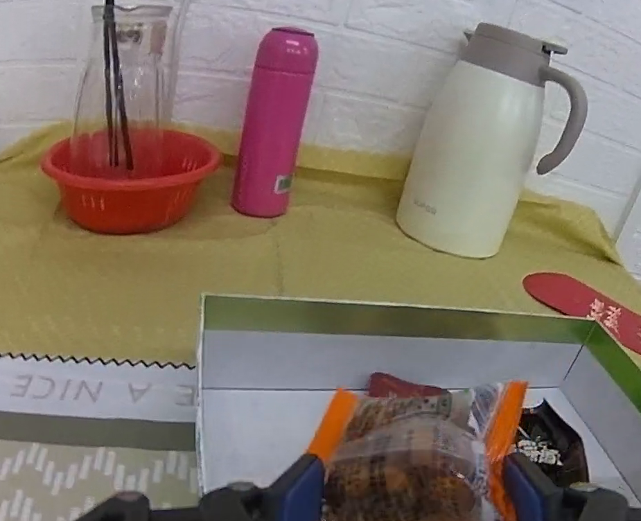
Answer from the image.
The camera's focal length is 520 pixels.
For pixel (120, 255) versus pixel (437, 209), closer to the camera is pixel (120, 255).
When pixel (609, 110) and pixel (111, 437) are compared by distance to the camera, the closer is pixel (111, 437).
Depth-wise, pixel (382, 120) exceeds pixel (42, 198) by 112mm.
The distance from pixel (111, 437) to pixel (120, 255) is 203mm.
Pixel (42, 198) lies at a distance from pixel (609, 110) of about 710mm.
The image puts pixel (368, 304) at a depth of 296mm.
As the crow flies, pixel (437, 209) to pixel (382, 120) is 138mm.
